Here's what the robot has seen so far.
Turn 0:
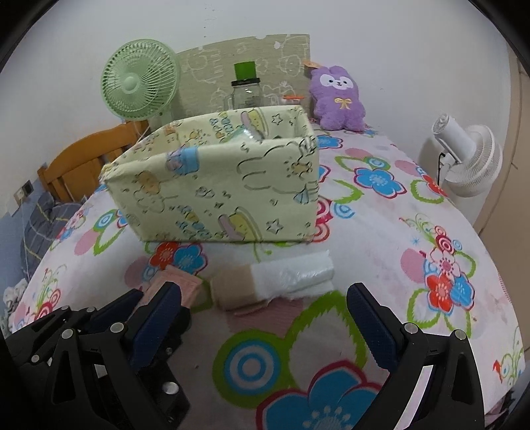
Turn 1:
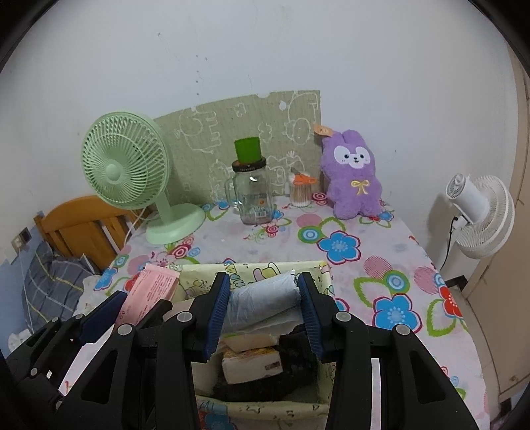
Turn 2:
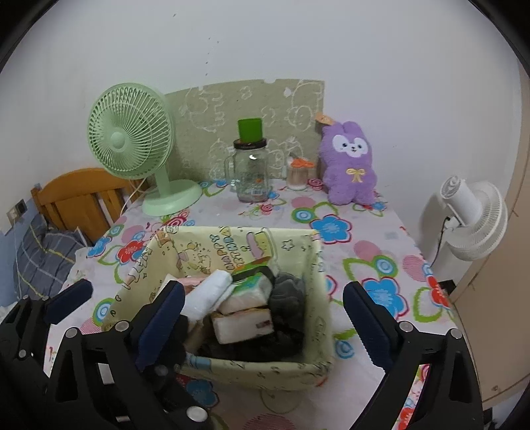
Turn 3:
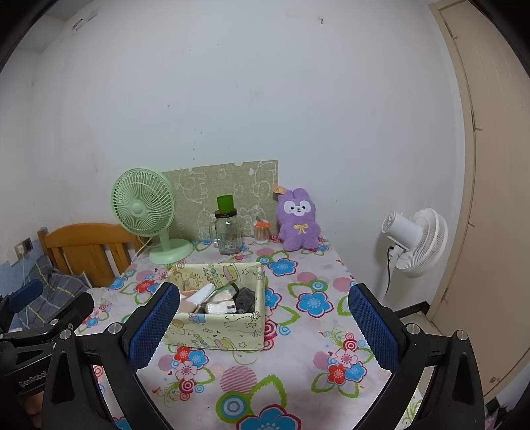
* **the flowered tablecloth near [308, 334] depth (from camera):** 334 millimeters
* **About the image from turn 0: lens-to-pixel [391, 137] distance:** 559 millimeters
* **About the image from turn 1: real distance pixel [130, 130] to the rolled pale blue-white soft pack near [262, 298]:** 347 millimeters
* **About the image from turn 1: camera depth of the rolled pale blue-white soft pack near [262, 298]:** 108 millimeters
